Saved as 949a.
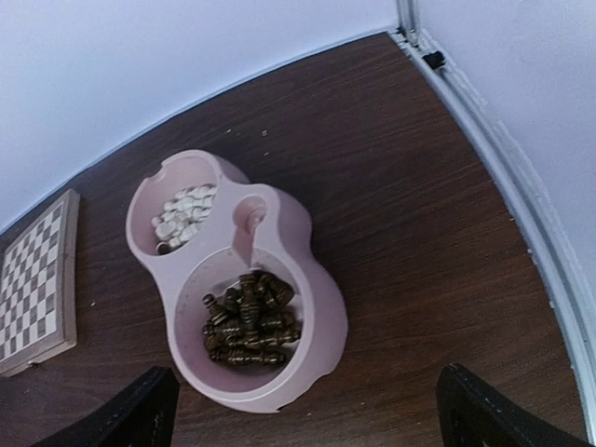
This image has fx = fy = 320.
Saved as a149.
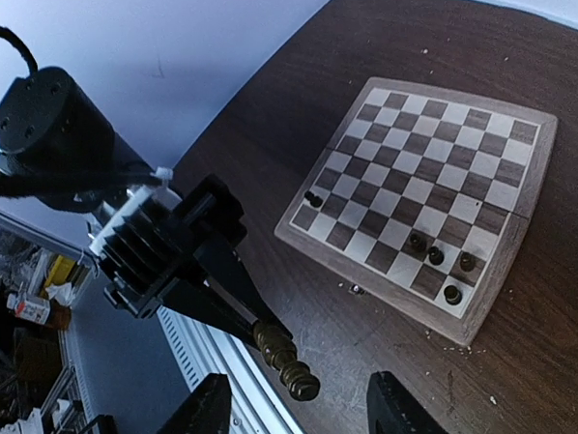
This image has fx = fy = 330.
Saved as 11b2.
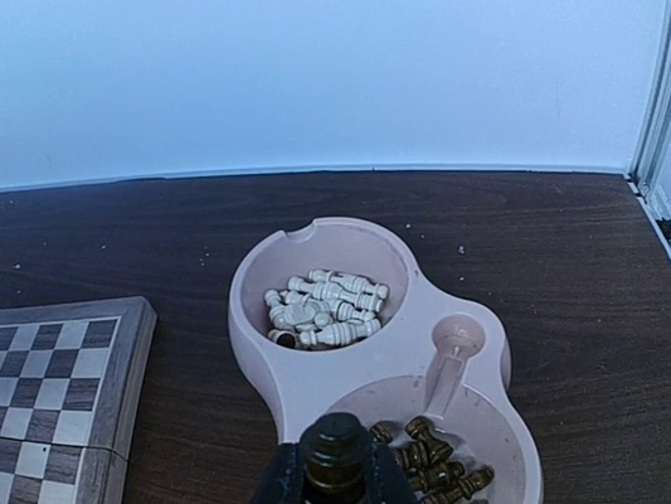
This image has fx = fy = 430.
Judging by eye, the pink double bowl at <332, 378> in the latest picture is 24.5 centimetres from the camera.
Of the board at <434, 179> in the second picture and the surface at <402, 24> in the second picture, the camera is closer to the board at <434, 179> in the second picture.
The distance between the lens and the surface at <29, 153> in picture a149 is 12.9 centimetres.
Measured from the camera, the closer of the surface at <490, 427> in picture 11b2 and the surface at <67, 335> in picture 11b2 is the surface at <490, 427> in picture 11b2.
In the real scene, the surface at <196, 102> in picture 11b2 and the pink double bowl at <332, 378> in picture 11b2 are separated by 40.0 centimetres, point to point.
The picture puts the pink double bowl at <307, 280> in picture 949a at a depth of 23.5 centimetres.
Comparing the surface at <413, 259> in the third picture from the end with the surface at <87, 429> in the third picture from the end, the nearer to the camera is the surface at <87, 429> in the third picture from the end.
